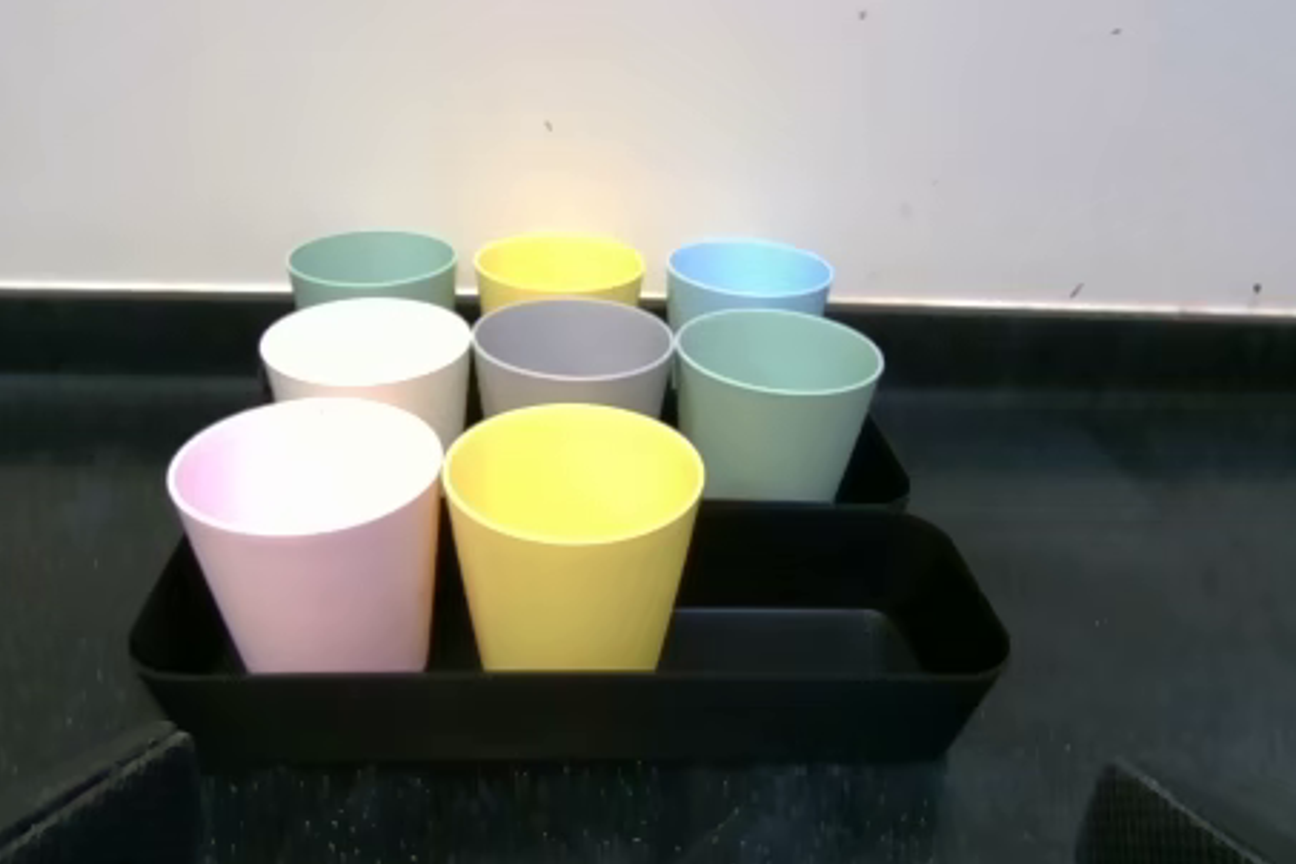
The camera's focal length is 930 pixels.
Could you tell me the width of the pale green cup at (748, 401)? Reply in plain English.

Probably around 6.3cm.

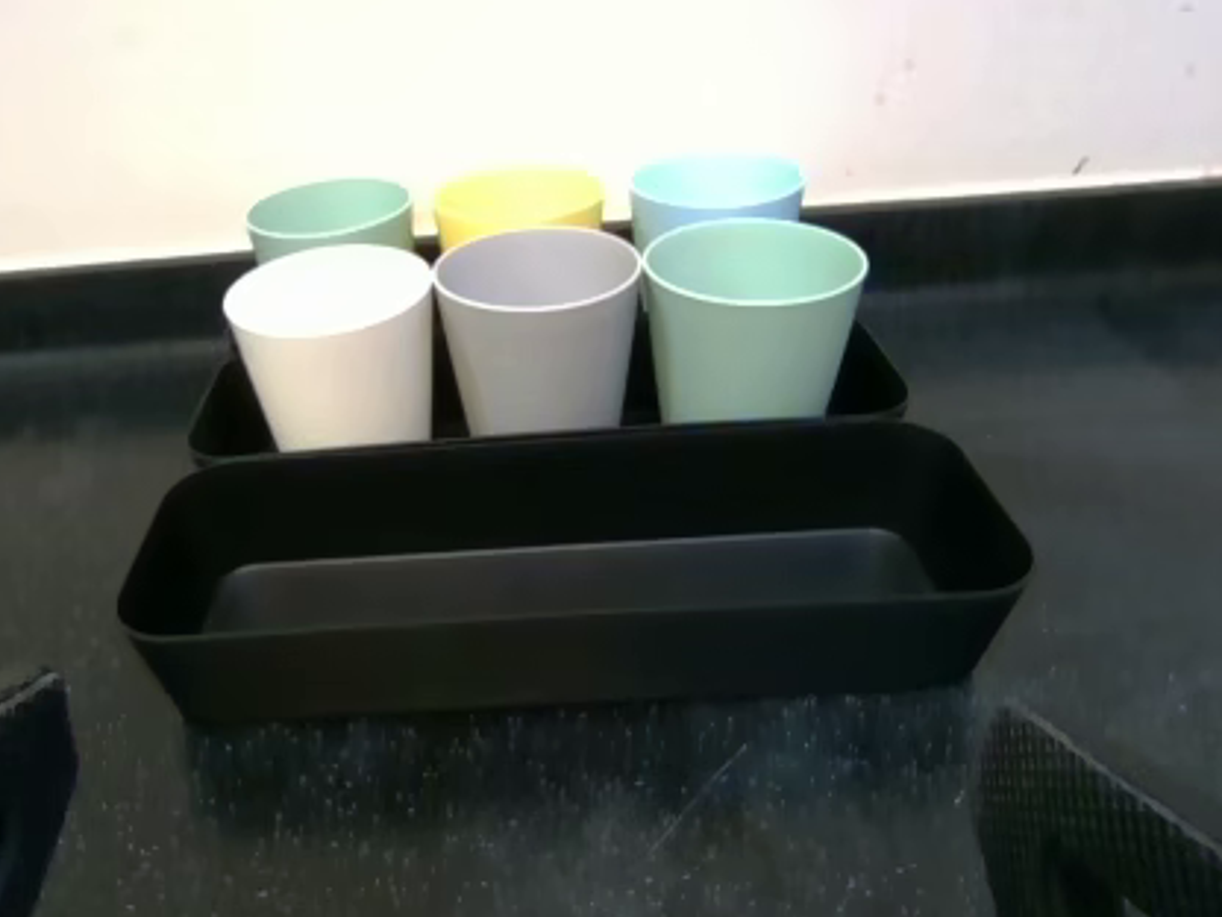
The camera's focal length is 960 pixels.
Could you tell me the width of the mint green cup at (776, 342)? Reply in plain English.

Probably around 6.5cm.

